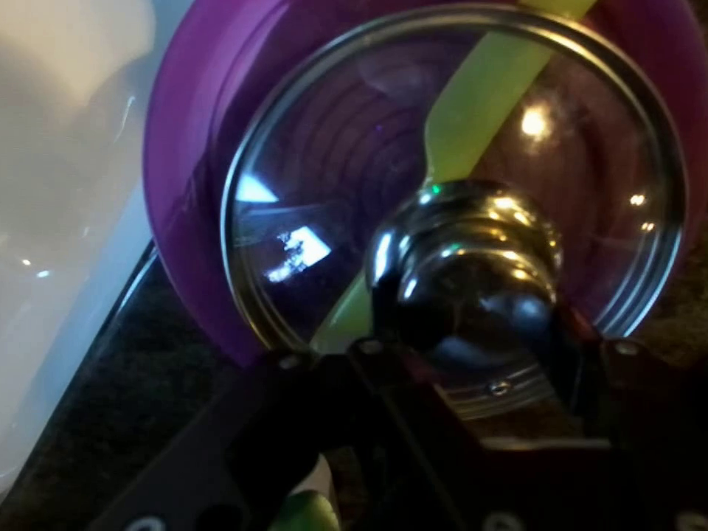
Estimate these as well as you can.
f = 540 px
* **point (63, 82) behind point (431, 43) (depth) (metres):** 0.226
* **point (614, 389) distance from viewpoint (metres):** 0.103
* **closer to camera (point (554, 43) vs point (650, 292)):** point (554, 43)
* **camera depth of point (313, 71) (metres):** 0.161
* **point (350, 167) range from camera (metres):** 0.175
